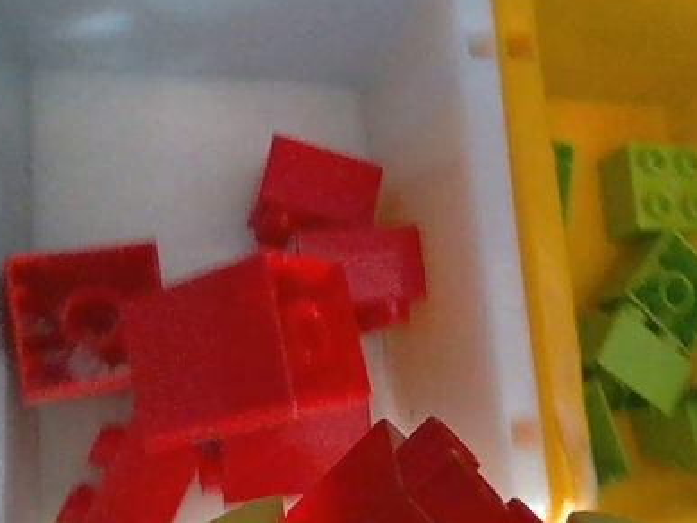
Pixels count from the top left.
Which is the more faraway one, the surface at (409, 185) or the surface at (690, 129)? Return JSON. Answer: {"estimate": "surface at (690, 129)"}
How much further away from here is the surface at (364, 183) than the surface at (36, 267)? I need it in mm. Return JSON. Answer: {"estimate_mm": 33}
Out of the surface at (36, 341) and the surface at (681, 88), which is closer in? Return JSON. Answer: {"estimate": "surface at (36, 341)"}
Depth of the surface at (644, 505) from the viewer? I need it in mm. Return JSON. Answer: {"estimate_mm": 202}
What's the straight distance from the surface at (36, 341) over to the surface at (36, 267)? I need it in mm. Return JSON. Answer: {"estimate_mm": 16}
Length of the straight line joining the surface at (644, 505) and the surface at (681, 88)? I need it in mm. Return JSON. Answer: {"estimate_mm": 149}
